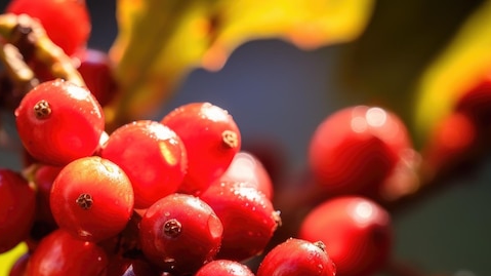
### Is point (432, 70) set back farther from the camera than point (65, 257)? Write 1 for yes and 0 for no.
1

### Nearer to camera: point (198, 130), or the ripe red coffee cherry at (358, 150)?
point (198, 130)

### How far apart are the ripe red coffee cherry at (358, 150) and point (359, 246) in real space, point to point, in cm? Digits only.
1.8

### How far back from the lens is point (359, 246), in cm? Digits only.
15.0

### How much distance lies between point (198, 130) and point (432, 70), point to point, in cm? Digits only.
6.6

